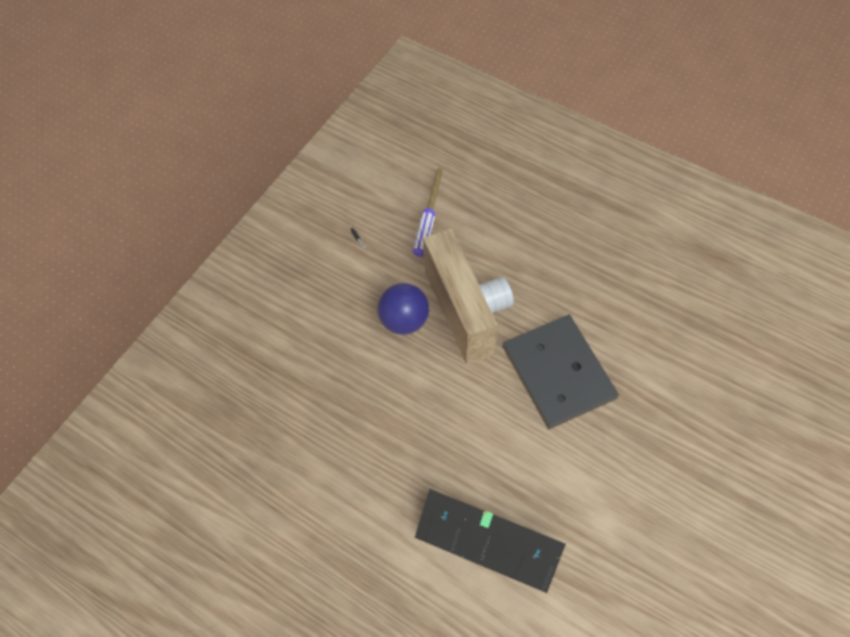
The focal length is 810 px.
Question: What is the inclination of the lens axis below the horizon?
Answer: 62°

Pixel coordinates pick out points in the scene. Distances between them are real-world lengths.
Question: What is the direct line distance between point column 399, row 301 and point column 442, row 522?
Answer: 10.6 inches

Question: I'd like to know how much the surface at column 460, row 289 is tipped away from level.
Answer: 0°

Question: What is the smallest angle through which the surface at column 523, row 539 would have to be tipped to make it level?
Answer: 46°

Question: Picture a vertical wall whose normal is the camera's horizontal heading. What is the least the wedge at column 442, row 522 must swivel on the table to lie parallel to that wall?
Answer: 23°

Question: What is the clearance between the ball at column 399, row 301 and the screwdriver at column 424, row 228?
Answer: 2.6 inches

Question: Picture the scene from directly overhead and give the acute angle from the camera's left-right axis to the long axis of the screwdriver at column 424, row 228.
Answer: 78°

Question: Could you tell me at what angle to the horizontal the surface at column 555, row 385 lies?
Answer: 0°

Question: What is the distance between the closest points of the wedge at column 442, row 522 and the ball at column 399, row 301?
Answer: 8.1 inches

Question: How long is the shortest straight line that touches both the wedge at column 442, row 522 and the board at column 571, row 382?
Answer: 5.3 inches

